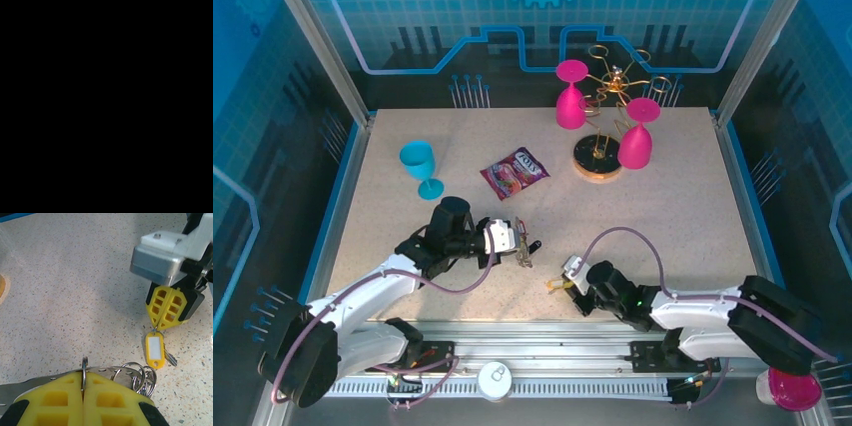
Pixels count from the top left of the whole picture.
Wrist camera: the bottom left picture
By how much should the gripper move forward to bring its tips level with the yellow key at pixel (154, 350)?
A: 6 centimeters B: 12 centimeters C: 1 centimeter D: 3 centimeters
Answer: B: 12 centimeters
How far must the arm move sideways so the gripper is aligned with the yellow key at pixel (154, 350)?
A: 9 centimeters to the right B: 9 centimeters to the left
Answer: A: 9 centimeters to the right
